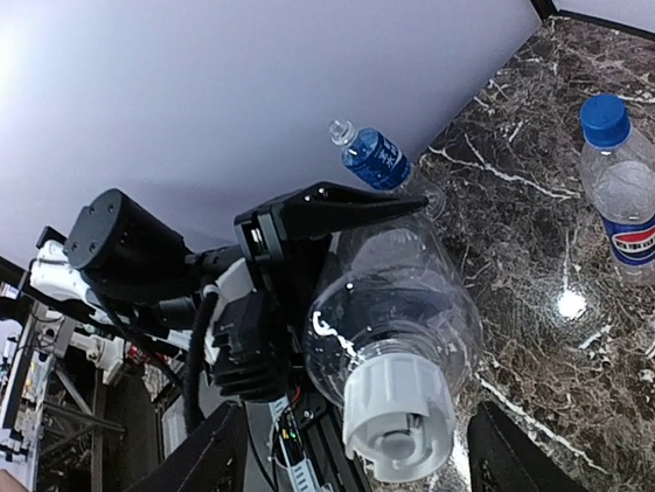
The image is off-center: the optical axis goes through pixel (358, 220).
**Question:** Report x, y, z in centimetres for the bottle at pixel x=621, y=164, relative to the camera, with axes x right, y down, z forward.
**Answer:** 16.3, -3.5, 20.9

